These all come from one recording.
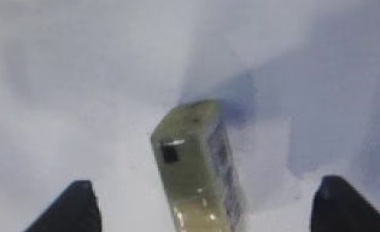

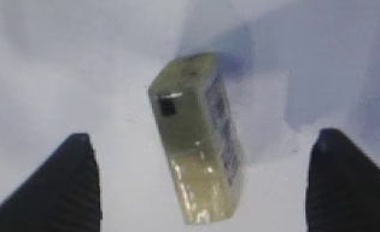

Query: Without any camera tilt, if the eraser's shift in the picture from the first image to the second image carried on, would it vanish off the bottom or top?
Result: top
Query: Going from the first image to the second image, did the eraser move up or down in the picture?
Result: up
